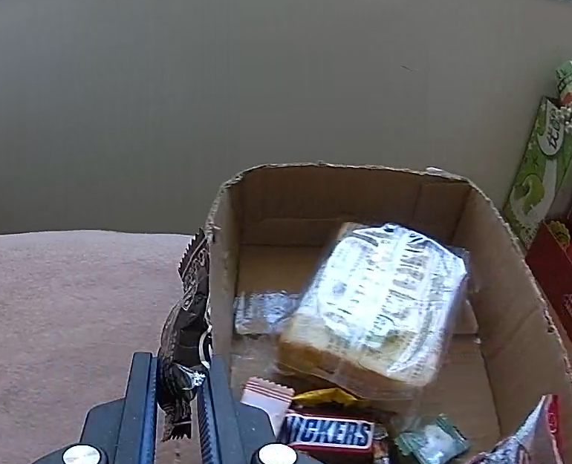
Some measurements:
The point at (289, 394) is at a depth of 20 cm.
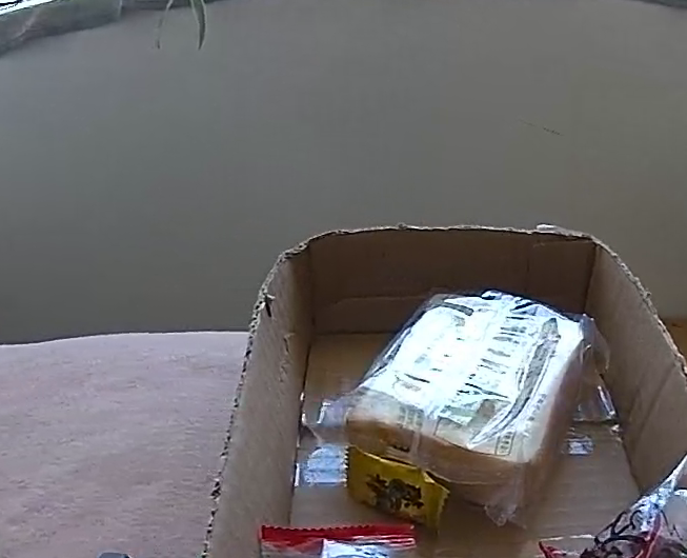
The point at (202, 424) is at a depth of 31 cm.
